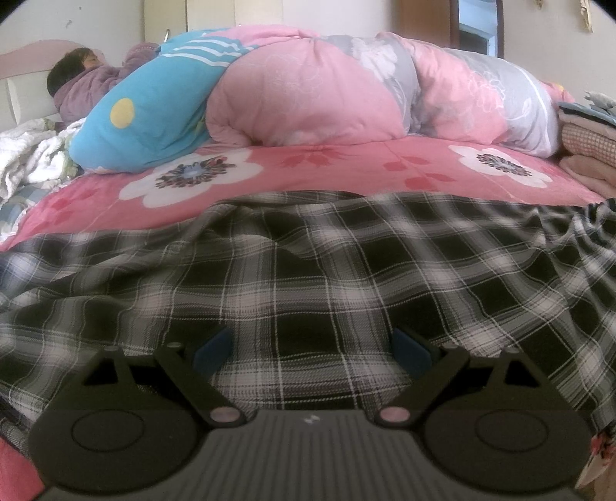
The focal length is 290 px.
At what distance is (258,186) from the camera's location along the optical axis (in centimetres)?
37.7

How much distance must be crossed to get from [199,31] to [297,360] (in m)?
0.857

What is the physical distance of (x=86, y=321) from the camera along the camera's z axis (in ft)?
0.469

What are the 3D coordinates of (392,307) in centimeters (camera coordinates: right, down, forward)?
(4.9, 2.6, 16.5)

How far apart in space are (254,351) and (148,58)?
2.912 feet

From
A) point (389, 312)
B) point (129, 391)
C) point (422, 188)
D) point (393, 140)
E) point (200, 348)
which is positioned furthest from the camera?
point (393, 140)

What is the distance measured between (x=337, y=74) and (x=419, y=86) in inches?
7.95

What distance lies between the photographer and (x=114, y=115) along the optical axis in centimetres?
38.4

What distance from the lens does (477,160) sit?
49.7cm

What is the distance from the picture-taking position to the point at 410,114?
22.53 inches

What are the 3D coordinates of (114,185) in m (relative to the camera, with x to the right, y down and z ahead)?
(-0.358, -0.141, 0.423)

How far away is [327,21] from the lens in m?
1.821

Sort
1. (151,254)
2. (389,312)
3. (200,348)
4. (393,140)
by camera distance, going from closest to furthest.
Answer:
(200,348), (389,312), (151,254), (393,140)

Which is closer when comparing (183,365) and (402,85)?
(183,365)

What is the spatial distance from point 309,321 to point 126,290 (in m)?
0.132

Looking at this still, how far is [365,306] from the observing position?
0.166 metres

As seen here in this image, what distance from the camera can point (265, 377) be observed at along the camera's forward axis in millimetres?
131

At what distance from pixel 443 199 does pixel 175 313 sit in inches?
10.39

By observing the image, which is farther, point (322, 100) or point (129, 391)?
point (322, 100)

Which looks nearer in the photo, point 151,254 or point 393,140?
point 151,254

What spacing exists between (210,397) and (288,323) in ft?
0.305

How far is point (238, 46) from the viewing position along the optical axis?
15.80 inches

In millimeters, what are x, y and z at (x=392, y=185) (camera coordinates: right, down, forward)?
(109, -103, 365)
